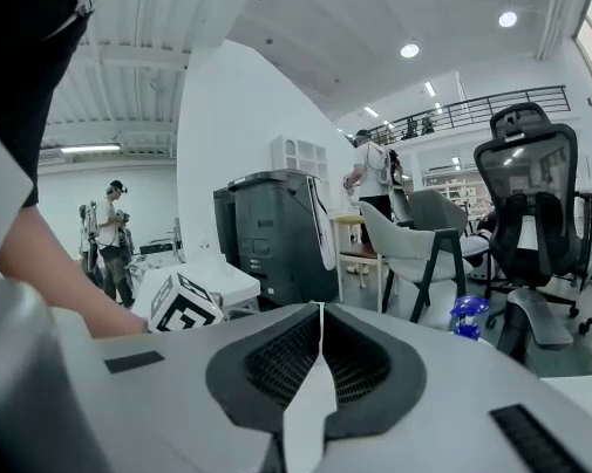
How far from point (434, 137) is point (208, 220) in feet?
18.595

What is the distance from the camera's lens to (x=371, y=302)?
1.245m

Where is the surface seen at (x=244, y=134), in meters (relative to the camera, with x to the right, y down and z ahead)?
(-0.738, -1.382, 2.194)

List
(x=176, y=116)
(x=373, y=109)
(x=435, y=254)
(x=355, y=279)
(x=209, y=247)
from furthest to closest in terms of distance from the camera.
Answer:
(x=373, y=109)
(x=176, y=116)
(x=355, y=279)
(x=209, y=247)
(x=435, y=254)

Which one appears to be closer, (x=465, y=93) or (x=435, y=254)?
(x=435, y=254)

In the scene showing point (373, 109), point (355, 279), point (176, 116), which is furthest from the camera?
point (373, 109)

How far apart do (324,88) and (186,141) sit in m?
6.627

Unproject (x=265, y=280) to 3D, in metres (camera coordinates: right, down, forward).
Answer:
(-0.207, 0.297, 1.200)

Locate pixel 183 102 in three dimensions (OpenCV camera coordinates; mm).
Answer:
(-982, -1084, 1148)

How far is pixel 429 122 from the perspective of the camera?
12.451 ft

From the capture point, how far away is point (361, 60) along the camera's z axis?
12.527ft

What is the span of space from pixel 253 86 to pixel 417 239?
3.092 metres

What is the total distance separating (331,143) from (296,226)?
120.68 inches

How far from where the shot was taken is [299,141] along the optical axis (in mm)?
2567

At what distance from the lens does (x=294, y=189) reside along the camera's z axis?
112.6cm

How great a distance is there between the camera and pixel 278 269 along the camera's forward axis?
3.694 feet

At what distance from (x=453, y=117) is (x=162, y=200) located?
26.488 ft

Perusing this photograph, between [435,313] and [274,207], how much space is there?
1276 millimetres

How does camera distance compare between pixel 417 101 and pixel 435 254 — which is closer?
pixel 435 254

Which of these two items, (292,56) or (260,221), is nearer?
(260,221)

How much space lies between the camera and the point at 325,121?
10.953 ft

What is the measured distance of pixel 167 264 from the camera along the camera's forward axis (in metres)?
1.271

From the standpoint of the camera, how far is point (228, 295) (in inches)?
24.76
